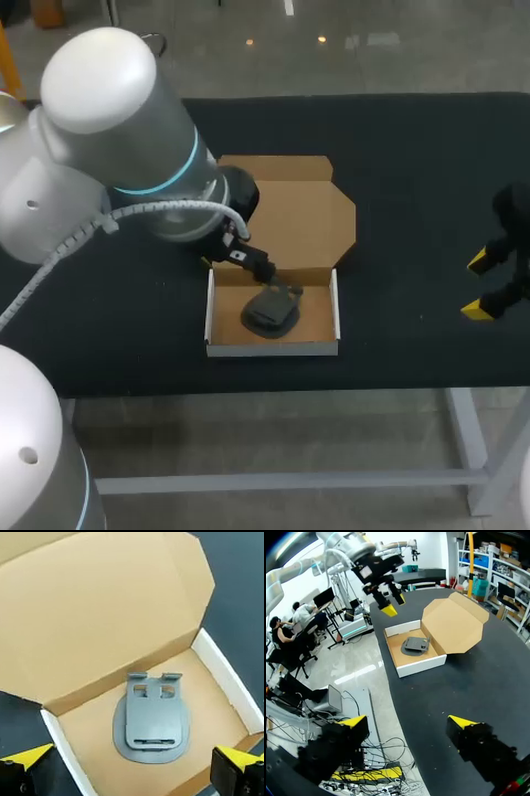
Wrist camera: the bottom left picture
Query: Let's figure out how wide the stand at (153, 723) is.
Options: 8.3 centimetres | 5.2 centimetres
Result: 8.3 centimetres
